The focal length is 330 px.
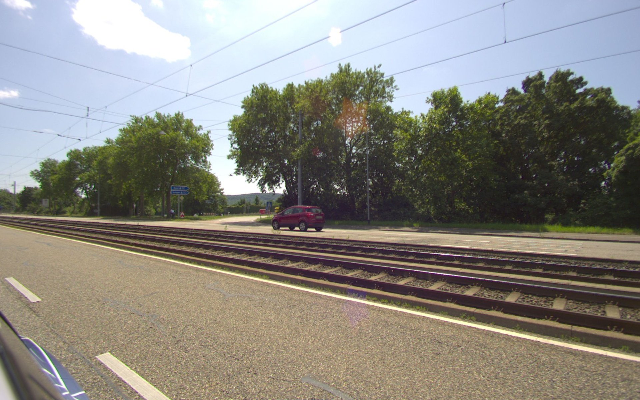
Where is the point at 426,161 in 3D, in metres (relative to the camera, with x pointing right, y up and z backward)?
(8.82, 2.90, -26.37)

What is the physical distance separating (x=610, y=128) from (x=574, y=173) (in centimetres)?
378

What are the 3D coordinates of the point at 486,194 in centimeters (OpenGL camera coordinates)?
(1293, 35, -2503)

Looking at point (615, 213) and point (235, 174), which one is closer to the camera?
point (615, 213)

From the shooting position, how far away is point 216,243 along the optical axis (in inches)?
598

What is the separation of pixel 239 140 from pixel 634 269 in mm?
36398

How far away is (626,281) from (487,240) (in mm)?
9701

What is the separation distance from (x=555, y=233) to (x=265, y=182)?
32.7 m

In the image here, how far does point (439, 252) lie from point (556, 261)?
3056 millimetres

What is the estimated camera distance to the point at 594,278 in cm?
743

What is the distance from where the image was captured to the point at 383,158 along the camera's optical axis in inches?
1356

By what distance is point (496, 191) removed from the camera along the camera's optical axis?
25.6m

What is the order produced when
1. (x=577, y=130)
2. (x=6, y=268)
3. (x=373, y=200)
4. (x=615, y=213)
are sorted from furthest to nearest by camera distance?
(x=373, y=200)
(x=577, y=130)
(x=615, y=213)
(x=6, y=268)

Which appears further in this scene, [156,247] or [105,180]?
[105,180]

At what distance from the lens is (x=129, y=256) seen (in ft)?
34.2

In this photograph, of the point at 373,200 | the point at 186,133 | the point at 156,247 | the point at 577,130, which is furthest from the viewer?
the point at 186,133

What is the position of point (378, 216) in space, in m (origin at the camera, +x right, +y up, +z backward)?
(6.22, -1.64, -32.41)

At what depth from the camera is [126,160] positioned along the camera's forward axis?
50.5 m

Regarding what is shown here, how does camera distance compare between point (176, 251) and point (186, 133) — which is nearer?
point (176, 251)

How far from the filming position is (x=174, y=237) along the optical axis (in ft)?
58.0

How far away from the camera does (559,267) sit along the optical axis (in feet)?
26.8

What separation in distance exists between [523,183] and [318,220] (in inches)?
642

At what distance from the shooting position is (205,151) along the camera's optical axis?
2221 inches
